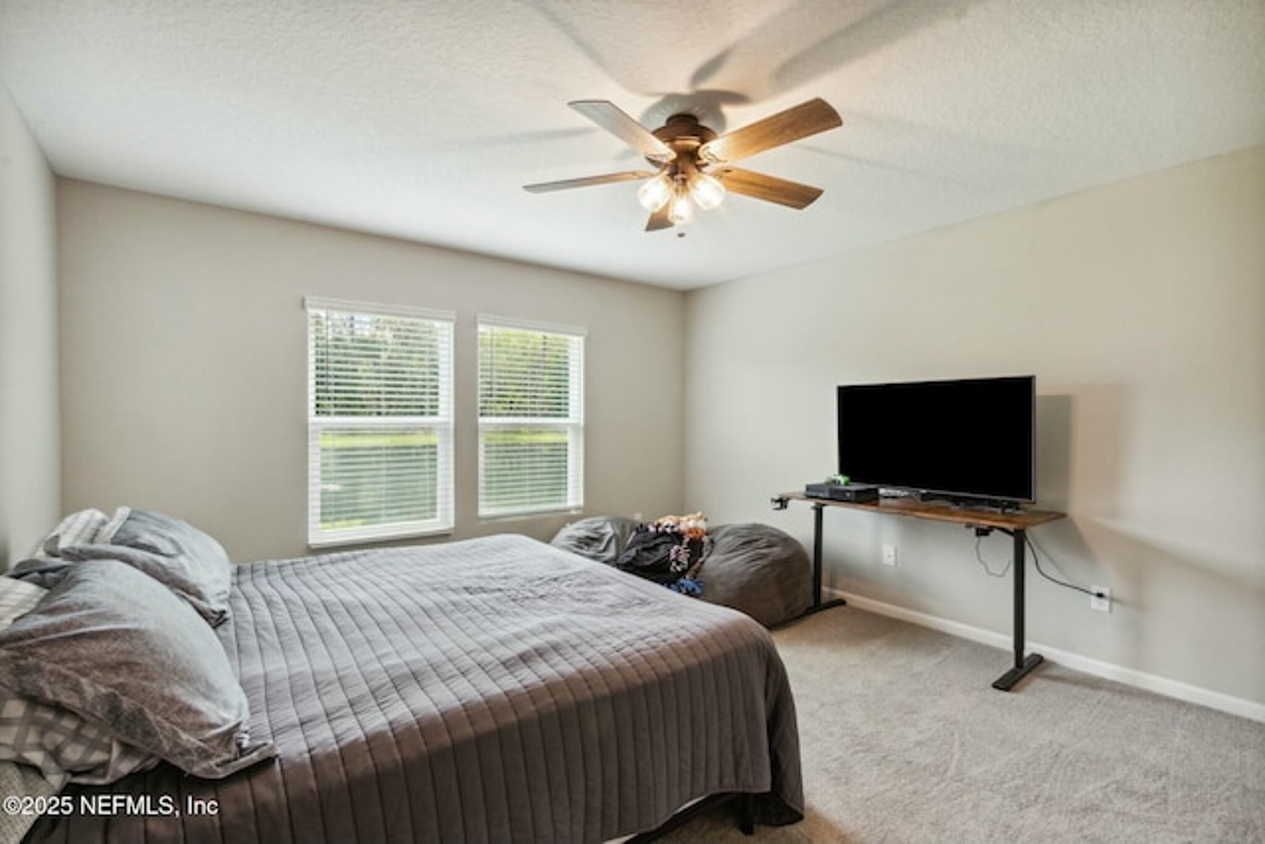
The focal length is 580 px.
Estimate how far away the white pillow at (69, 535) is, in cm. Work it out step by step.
Edge pixels: (39, 547), (109, 519)
Actual span ≈ 25.1 cm
Span in the image = √((109 - 39)² + (547 - 519)²) = 75 px
Distance from the camera = focal length × actual span / span in the image = 580 × 25.1 / 75 = 194.1 cm
